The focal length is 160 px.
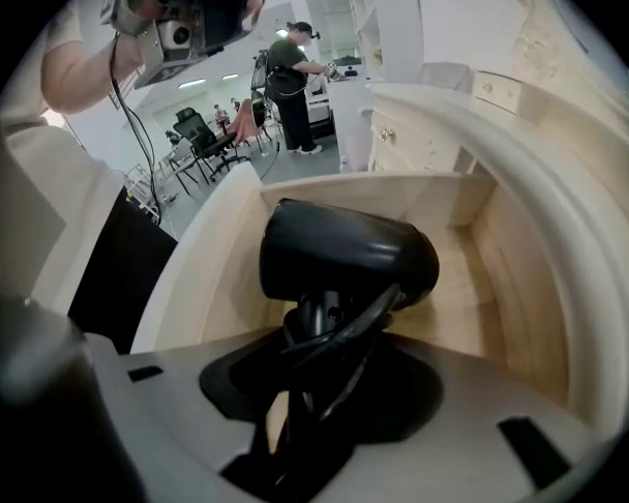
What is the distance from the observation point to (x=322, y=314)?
0.296ft

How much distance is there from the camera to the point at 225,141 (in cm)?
164.4

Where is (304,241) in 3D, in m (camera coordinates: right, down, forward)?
(-0.006, -0.006, 0.091)

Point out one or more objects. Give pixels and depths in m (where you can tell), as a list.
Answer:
- hair dryer (348, 255): 0.088 m
- open drawer (507, 270)

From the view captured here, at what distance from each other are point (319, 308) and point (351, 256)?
0.04m

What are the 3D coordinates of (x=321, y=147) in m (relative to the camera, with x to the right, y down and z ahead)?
(0.074, -1.251, 1.678)

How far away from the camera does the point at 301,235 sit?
92mm

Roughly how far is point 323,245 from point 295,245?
1.6 cm

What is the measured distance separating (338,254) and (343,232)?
1.4 centimetres

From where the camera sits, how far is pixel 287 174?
5.000 ft

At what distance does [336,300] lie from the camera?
92 mm

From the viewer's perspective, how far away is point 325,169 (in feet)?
4.72

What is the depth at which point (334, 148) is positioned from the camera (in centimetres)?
166.5

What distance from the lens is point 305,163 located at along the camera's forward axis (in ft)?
5.18
